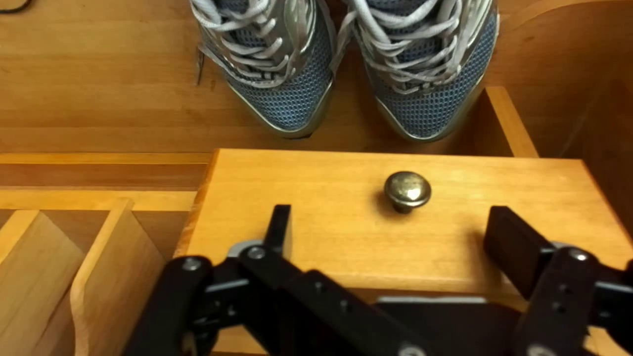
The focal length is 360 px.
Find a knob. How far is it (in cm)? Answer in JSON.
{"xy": [407, 191], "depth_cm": 16.0}
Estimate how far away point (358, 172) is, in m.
0.192
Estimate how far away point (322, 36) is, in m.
0.267
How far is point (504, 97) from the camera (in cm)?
32.0
